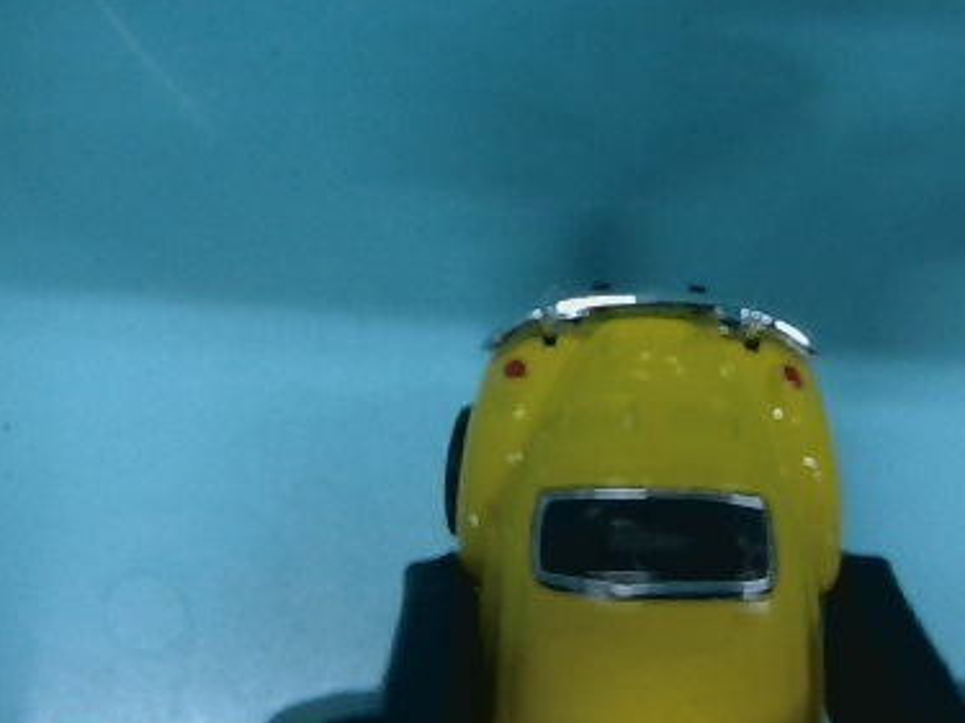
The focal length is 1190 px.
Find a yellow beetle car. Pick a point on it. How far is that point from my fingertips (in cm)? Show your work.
Where the fingertips would meet: pixel (649, 634), depth ≈ 16.0 cm
Yellow beetle car: pixel (642, 477), depth ≈ 13.6 cm
Ahead = object depth - fingertip depth = 13.6 - 16.0 = -2.4 cm
Right of the fingertips ≈ -0.2 cm
Down from the fingertips ≈ -2.7 cm
Straight-line distance = √(ahead² + right² + down²) = √((-2.4)² + (-0.2)² + (-2.7)²) = 3.6 cm
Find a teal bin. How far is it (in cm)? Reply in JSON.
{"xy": [225, 27], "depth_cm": 18.2}
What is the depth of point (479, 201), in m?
0.18
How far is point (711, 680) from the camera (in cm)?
12.8
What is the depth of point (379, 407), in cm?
18.8
